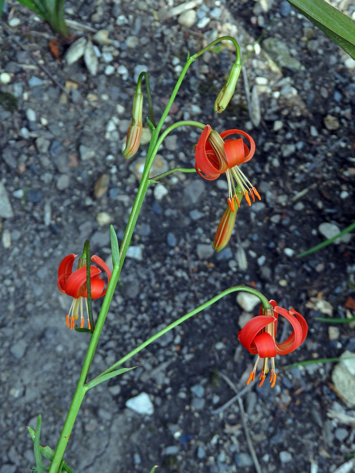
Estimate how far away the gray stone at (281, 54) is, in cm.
72.7
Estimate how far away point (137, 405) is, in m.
0.623
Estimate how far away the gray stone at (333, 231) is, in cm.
68.2
